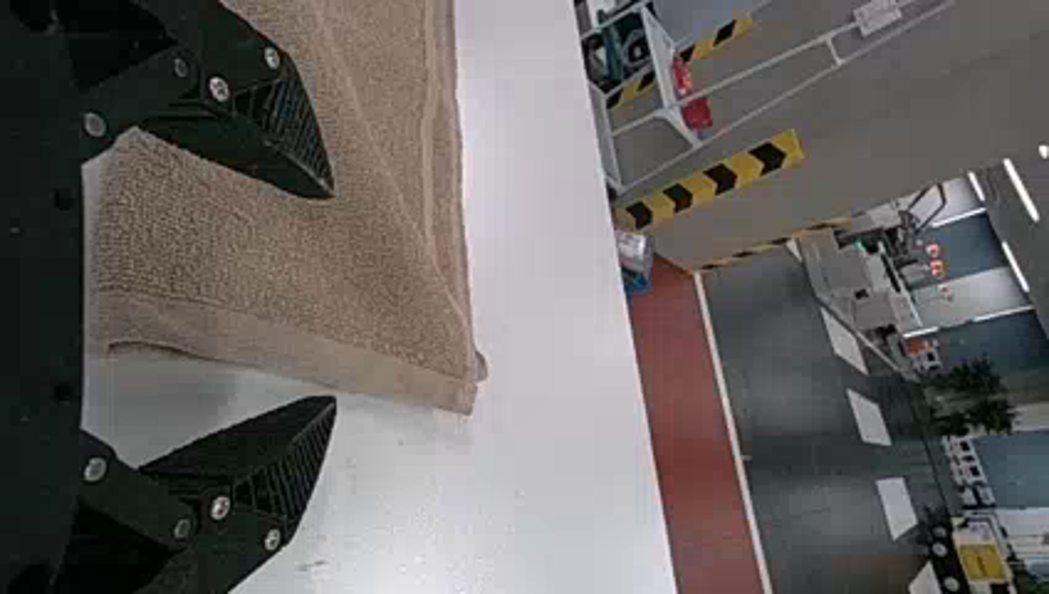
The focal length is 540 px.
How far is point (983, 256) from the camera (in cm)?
1039.6
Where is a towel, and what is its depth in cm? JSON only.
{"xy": [253, 278], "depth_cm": 19.8}
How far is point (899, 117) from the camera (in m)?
1.86
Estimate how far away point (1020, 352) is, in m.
11.03
